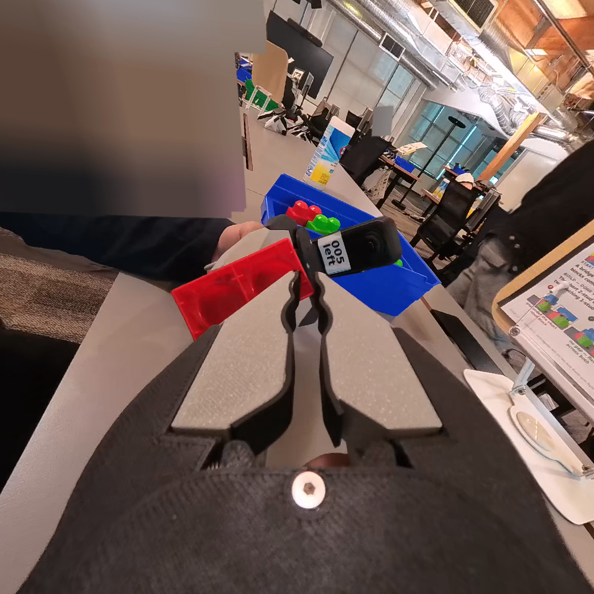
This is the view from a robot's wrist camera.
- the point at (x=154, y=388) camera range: 0.074 metres
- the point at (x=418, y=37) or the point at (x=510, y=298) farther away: the point at (x=418, y=37)
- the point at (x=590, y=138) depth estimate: 4.534 metres
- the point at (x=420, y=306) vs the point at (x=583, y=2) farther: the point at (x=583, y=2)
